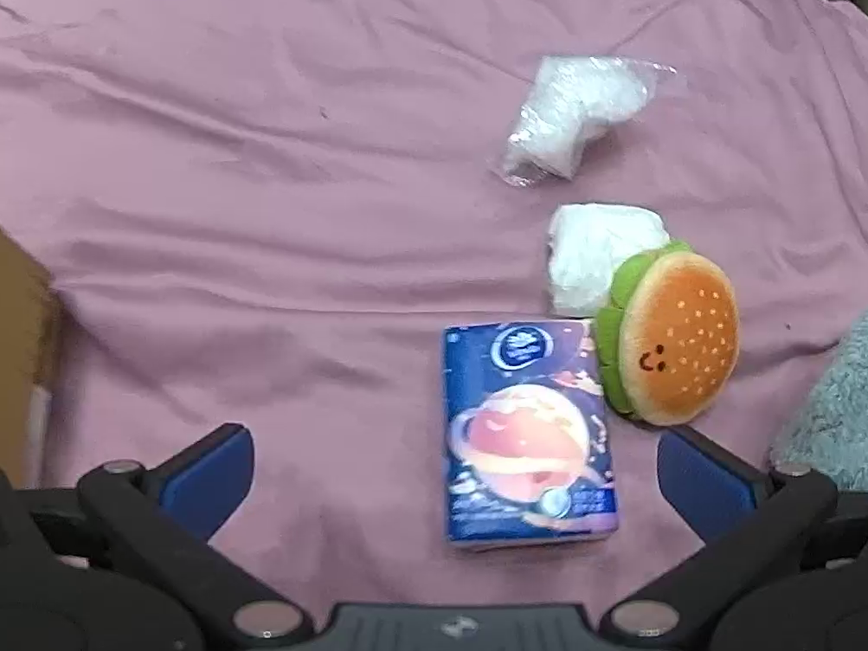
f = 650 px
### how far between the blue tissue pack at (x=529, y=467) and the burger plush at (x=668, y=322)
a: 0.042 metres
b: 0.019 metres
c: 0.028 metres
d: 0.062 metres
d

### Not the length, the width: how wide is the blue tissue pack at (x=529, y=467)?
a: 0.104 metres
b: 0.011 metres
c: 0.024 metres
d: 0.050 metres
d

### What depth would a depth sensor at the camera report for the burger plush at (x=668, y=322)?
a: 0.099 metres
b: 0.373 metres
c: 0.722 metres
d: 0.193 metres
d

